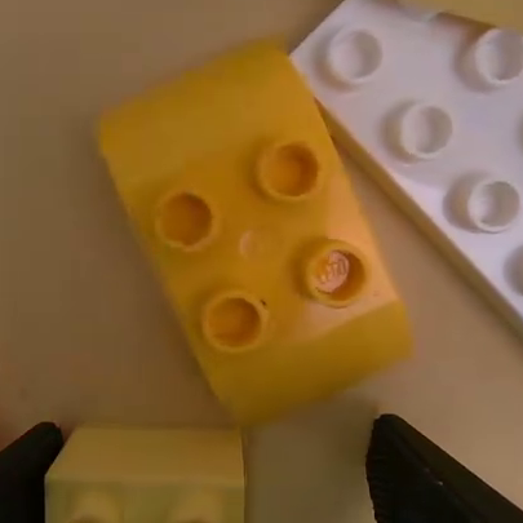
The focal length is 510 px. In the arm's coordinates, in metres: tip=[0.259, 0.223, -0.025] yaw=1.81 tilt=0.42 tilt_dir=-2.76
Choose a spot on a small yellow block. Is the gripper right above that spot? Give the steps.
Small yellow block: pixel (146, 484)
Going straight down, the gripper lands at: (217, 447)
Offset right in the picture: about -0.010 m
Offset up in the picture: about 0.000 m
Picture right, in the arm's axes = (cos(yaw), sin(yaw)) = (cos(1.81), sin(1.81)) = (-0.237, 0.972)
Picture up, in the arm's axes = (-sin(yaw), cos(yaw)) = (-0.972, -0.237)
Move = offset right * picture right + offset up * picture up = -0.010 * (-0.237, 0.972) + 0.000 * (-0.972, -0.237) = (0.002, -0.010) m
Target = tip + move = (0.259, 0.223) + (0.002, -0.010) = (0.261, 0.213) m
Length of the move = sqrt(0.002^2 + (-0.010)^2) = 0.010 m
Lined up (within 0.02 m)? 0.010 < 0.02, so yes
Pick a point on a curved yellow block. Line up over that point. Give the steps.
Curved yellow block: pixel (249, 226)
Going straight down, the gripper lands at: (217, 447)
Offset right in the picture: about 0.007 m
Offset up in the picture: about 0.042 m
Picture right, in the arm's axes = (cos(yaw), sin(yaw)) = (cos(1.81), sin(1.81)) = (-0.237, 0.972)
Picture up, in the arm's axes = (-sin(yaw), cos(yaw)) = (-0.972, -0.237)
Move = offset right * picture right + offset up * picture up = 0.007 * (-0.237, 0.972) + 0.042 * (-0.972, -0.237) = (-0.042, -0.003) m
Target = tip + move = (0.259, 0.223) + (-0.042, -0.003) = (0.217, 0.220) m
Length of the move = sqrt((-0.042)^2 + (-0.003)^2) = 0.042 m
Already lined up (within 0.02 m)? 0.042 >= 0.02, so no
